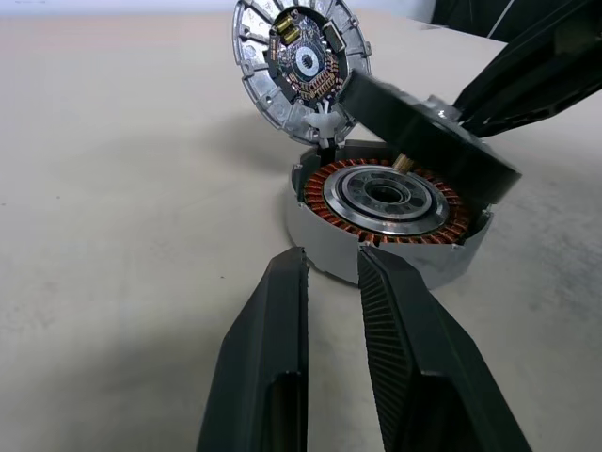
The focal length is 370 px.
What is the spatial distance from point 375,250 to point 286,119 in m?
0.109

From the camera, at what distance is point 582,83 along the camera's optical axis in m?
0.140

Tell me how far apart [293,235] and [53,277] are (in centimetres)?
9.9

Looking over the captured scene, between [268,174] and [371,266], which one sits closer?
[371,266]

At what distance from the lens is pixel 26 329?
12.8 cm

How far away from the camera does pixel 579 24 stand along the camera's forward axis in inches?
5.34

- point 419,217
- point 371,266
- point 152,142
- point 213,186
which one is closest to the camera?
point 371,266

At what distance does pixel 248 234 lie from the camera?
0.177 metres

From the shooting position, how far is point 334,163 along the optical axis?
19.6 centimetres

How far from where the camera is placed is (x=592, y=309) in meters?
0.155

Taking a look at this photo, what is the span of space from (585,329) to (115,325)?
0.597ft

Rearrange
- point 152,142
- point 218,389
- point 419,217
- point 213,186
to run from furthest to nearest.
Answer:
point 152,142 > point 213,186 > point 419,217 > point 218,389

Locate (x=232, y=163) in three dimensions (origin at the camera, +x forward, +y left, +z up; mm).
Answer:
(229, 41, 42)

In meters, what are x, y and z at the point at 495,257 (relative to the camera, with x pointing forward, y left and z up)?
(0.177, -0.094, -0.013)

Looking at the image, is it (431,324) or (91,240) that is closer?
(431,324)

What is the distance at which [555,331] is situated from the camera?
144mm

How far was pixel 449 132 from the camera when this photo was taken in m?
0.134

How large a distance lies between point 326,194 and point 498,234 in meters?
0.095

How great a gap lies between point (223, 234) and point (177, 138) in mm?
105

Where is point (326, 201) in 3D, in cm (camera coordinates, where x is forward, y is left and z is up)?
(16.7, -1.2, 1.3)

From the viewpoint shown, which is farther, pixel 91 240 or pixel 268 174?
pixel 268 174

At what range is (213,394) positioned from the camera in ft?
0.191

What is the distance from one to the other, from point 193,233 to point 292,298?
113 mm
